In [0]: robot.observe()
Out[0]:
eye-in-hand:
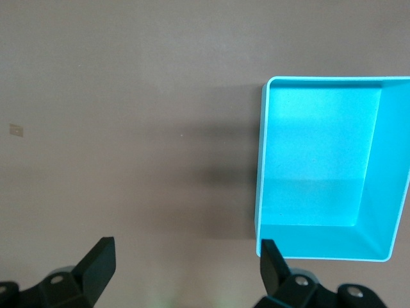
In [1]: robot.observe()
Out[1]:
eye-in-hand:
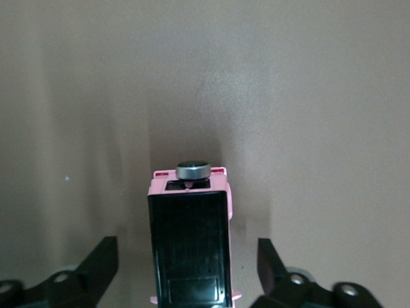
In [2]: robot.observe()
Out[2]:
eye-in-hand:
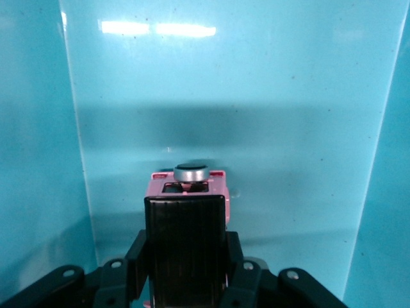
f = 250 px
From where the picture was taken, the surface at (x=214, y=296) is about 13.7 cm away.
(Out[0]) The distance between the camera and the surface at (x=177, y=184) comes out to 53.3 cm.
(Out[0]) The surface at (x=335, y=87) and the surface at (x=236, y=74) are 18.4 cm apart.
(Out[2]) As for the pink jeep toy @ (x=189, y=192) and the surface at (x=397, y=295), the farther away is the surface at (x=397, y=295).
